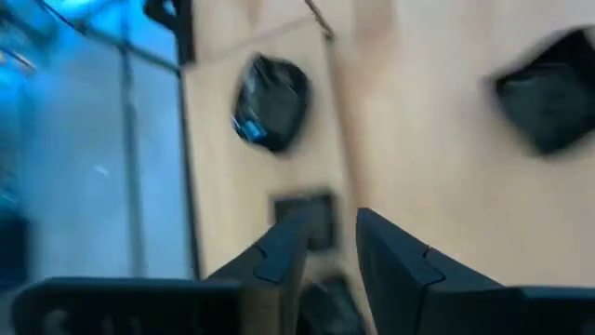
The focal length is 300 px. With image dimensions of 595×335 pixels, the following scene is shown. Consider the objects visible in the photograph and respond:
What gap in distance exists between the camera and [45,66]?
189.9 cm

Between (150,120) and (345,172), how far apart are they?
1.370 metres

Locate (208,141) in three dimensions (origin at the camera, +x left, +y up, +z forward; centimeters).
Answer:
(11.6, 3.6, 38.0)

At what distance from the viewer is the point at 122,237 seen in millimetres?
1480

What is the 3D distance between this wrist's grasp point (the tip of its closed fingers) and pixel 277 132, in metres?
0.204

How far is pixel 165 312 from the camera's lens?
0.035 metres

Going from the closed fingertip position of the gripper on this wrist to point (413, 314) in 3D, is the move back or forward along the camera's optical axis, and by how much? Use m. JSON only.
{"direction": "back", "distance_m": 0.049}

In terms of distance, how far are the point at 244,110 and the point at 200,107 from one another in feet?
0.339

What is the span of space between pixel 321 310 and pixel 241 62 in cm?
28.9

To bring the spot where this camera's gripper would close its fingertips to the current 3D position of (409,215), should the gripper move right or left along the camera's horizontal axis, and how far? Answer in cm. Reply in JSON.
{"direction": "right", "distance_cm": 10.3}

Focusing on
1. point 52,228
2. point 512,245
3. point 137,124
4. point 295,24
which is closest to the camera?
point 512,245

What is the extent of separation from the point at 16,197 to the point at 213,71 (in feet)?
7.554

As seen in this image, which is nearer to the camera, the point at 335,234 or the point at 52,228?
the point at 335,234

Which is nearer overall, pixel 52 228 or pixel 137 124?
pixel 137 124

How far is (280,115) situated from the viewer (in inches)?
11.96

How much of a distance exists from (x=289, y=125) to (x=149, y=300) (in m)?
0.273

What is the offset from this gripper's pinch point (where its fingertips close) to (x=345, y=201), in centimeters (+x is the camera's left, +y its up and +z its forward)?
(-3.6, -1.3, 19.9)

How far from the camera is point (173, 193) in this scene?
134.7 centimetres

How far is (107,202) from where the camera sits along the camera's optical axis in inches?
61.04

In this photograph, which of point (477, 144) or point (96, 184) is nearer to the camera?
point (477, 144)

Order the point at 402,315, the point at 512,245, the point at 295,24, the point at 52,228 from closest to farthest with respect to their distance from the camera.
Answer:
the point at 402,315 < the point at 512,245 < the point at 295,24 < the point at 52,228

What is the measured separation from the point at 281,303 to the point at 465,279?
36 mm

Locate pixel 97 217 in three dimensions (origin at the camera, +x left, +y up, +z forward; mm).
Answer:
(1072, -248, 1573)

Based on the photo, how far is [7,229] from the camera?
1764 millimetres

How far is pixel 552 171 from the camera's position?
0.263 metres

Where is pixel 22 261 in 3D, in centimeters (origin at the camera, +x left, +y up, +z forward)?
(162.3, -53.0, 174.2)

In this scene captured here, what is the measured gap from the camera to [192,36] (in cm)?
44.3
